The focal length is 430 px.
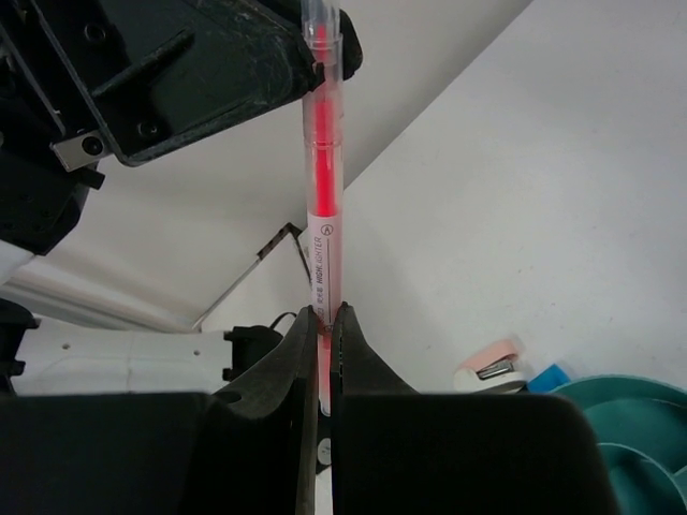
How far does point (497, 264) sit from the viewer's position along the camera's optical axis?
0.46m

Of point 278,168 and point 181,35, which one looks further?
point 278,168

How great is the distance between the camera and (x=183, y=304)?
822 millimetres

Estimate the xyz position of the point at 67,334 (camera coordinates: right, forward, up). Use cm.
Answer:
(-26.7, 40.2, -7.1)

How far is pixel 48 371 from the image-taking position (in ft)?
1.25

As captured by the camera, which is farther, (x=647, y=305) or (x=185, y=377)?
(x=185, y=377)

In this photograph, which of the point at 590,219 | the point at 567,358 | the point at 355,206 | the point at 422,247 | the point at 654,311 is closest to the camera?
the point at 654,311

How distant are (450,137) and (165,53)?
0.52m

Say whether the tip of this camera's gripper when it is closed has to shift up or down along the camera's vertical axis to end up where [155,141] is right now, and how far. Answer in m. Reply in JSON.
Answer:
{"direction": "up", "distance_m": 0.057}

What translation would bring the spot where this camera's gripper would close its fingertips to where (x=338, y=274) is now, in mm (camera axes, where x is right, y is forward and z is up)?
(3, -24, 15)

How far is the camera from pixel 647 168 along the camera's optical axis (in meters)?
0.39

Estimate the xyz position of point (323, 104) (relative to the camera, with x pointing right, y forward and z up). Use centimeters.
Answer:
(-0.5, 9.5, 3.5)

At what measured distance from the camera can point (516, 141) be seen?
0.51 m

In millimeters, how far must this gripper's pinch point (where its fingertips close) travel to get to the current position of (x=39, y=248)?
210

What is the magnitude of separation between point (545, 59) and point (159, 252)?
2.132 feet

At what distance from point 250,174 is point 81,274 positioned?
0.34m

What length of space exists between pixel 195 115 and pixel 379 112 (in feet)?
1.93

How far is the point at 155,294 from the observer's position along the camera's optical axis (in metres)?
0.79

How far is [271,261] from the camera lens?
75.8cm

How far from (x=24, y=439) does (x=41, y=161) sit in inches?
9.25

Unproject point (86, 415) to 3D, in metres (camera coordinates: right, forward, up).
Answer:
(-0.020, 0.033, -0.012)

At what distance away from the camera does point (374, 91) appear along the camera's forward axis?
2.110 ft

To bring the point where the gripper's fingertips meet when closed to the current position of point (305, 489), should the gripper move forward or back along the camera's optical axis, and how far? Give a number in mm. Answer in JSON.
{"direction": "back", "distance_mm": 80}

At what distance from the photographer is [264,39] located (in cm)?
8.7

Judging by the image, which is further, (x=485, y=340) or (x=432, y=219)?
(x=432, y=219)

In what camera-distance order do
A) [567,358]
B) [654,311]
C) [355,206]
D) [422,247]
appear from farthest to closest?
[355,206], [422,247], [567,358], [654,311]

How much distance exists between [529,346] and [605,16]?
15.76 inches
